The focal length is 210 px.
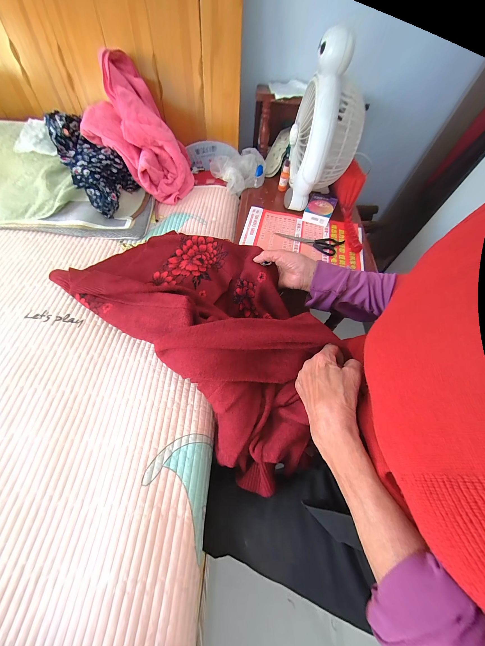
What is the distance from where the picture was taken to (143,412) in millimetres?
335

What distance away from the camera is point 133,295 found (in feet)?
1.270

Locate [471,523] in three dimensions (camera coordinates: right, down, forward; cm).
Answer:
(13.8, 12.1, 12.9)

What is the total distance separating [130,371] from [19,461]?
17.5 centimetres

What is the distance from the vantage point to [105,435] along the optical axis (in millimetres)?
320

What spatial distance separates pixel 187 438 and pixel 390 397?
27.4 cm

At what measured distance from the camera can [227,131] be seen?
2.620 ft

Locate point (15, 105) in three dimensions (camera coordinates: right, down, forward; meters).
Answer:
(-0.659, -0.632, 0.621)

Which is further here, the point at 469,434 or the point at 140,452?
the point at 140,452

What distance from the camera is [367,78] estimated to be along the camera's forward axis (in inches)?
19.09

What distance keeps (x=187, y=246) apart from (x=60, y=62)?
0.623m

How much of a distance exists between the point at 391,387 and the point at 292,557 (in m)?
0.247

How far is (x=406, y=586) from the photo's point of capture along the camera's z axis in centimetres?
15.5

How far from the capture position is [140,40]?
1.725ft

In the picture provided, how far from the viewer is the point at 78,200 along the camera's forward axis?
51.1 cm

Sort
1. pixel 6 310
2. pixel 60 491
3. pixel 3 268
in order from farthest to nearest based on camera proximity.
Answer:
pixel 3 268 > pixel 6 310 > pixel 60 491

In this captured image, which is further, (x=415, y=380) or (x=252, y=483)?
(x=252, y=483)

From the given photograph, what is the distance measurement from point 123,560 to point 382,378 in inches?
14.15

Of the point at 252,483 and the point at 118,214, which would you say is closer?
the point at 252,483

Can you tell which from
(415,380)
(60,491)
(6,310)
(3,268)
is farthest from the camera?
(3,268)

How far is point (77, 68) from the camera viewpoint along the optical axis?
56.2 cm

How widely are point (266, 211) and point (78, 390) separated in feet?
1.890

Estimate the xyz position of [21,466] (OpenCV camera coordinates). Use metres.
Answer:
(-0.305, 0.199, 0.295)
